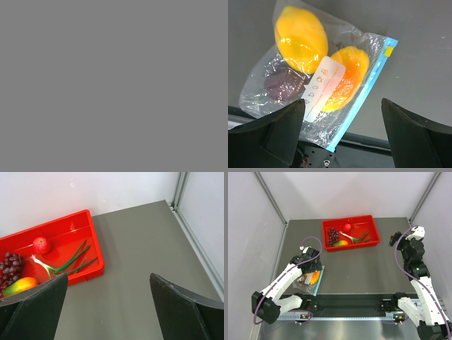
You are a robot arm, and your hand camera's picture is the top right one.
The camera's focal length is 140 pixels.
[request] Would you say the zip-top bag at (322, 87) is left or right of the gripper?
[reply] left
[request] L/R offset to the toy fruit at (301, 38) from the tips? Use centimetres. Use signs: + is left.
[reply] +5.0
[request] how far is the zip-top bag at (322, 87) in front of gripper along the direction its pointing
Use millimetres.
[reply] 37
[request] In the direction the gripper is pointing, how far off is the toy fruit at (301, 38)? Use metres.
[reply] 0.065
